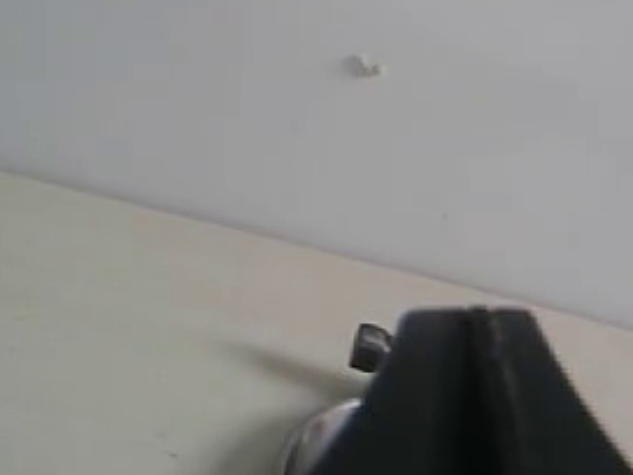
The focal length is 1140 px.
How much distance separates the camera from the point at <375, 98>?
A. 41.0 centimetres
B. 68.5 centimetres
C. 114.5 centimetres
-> B
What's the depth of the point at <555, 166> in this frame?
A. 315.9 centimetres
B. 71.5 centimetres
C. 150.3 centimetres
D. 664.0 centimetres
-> B
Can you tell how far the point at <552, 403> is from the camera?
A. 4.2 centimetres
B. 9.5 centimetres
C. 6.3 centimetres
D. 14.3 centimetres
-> B
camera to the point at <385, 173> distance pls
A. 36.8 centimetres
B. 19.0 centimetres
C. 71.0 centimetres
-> C
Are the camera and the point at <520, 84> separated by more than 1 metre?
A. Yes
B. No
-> B
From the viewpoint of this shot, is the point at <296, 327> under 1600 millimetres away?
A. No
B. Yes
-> B
